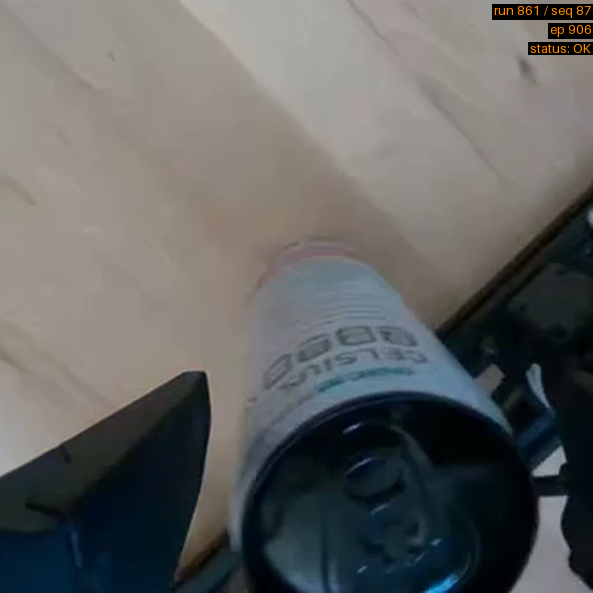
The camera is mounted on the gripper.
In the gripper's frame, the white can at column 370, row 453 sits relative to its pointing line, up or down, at 0.4 cm down.
